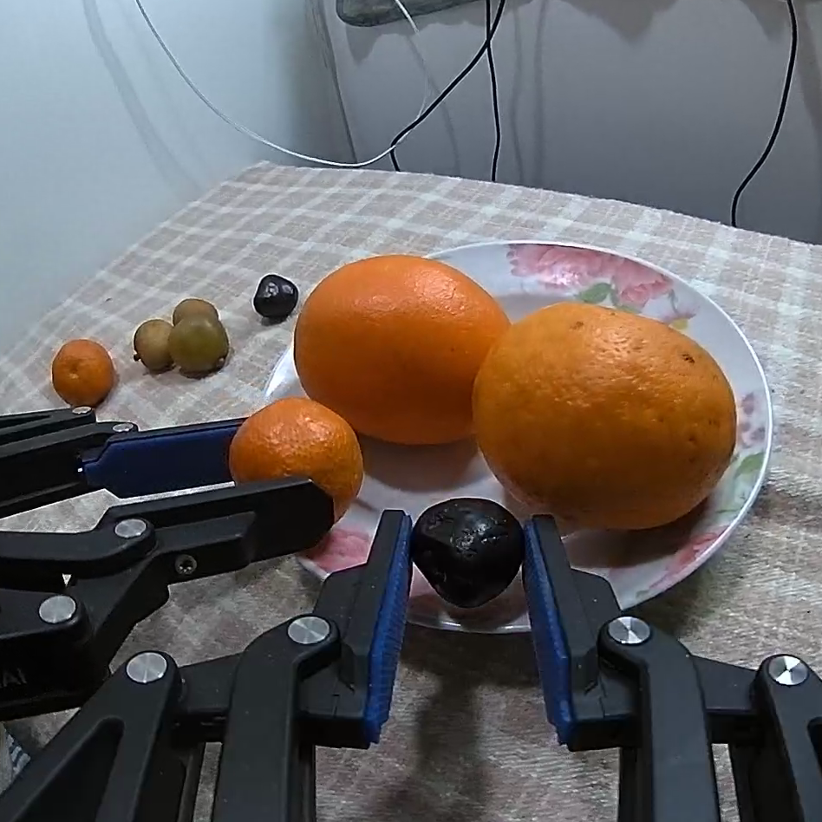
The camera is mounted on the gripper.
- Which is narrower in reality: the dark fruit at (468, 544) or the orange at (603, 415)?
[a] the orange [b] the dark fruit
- [b] the dark fruit
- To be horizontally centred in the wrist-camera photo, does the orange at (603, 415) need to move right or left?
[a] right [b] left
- [b] left
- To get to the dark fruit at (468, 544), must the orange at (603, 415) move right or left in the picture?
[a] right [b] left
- [b] left
